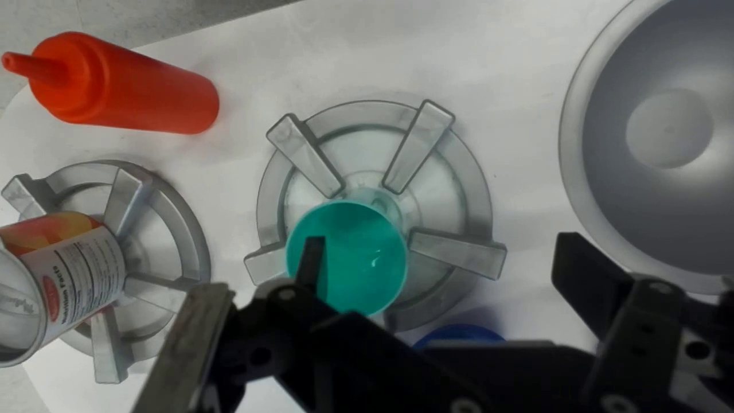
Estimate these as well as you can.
For my depth test, please say which of the red bottle at (138,88) and the stove burner at (453,253) is the farther object.
=> It's the stove burner.
Where along the depth axis is the white counter at (524,172), counting from the camera?
=> I'd estimate 22.9 centimeters.
what is distance of pixel (488,187) to the camera
=> 23.3 centimeters.
